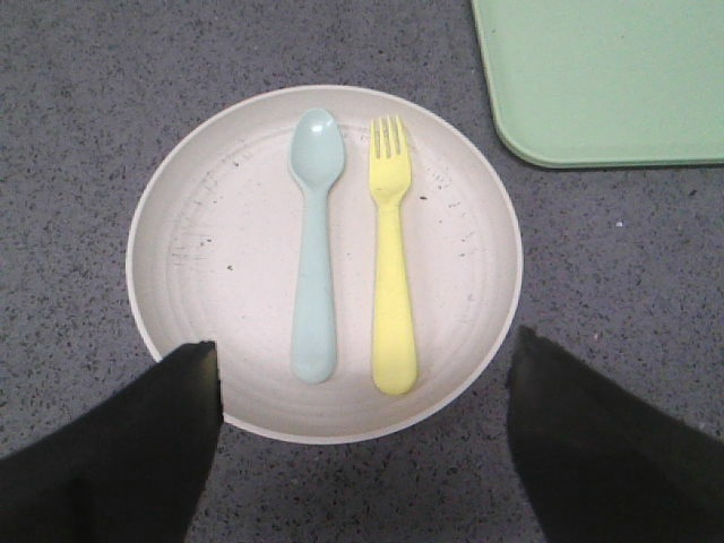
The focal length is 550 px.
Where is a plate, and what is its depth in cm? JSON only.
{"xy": [215, 250], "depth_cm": 30.3}
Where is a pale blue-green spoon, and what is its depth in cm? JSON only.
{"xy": [316, 243], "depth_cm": 30.1}
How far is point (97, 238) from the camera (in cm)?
30.5
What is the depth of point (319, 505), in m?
0.252
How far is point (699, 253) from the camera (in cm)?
31.5
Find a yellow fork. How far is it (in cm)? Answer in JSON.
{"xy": [390, 255], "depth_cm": 29.5}
